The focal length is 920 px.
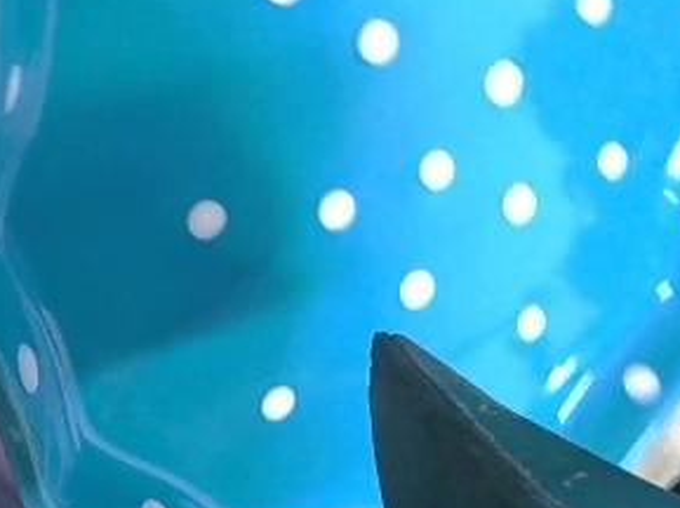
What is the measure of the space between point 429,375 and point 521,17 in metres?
0.104

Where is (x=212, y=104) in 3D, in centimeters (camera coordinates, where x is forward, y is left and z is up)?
(16.7, 2.3, 2.7)

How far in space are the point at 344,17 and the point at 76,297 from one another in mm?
73

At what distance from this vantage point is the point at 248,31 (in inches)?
6.58

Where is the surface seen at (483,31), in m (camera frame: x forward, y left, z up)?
(0.196, -0.029, 0.046)

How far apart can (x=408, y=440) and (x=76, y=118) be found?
0.252 feet

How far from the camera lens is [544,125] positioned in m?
0.211

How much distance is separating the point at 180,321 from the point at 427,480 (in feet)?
0.245

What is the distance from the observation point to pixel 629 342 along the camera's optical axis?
236 mm

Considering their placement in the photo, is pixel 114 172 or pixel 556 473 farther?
pixel 114 172

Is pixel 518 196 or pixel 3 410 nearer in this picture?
pixel 3 410

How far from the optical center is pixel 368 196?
19.3 centimetres

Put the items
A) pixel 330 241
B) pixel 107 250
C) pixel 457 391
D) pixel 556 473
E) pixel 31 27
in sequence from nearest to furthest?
1. pixel 556 473
2. pixel 457 391
3. pixel 31 27
4. pixel 107 250
5. pixel 330 241

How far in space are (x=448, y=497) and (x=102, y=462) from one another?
87mm

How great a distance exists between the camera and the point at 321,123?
0.597 ft

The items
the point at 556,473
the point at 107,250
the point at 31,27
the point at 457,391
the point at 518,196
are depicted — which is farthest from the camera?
the point at 518,196

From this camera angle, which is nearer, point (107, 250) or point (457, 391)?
point (457, 391)

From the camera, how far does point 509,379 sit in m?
0.225

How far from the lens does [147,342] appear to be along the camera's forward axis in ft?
0.566

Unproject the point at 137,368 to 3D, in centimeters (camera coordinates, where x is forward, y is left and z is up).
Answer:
(17.3, 3.9, -2.2)

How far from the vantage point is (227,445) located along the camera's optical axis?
18.9 cm

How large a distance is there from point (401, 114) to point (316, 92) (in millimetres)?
21

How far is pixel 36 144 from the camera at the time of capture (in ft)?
0.491
